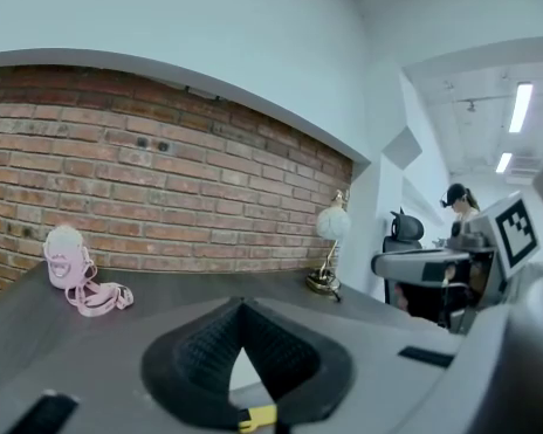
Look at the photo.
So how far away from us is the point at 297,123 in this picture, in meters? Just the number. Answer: 0.701
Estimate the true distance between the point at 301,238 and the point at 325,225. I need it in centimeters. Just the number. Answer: 27.6
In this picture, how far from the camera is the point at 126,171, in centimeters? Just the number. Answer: 44.3
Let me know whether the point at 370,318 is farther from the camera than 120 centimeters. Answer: No.
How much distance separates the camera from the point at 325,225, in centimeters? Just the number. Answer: 65.1
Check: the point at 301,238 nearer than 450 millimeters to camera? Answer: No.
